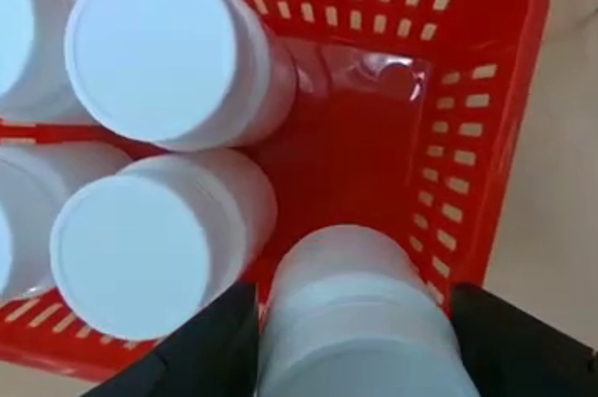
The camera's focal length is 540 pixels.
The distance separating the basket at pixel (486, 105) from the fingertips is 5.7 cm.
Right now, the bottle at pixel (364, 382) is 3.6 cm from the gripper tips.
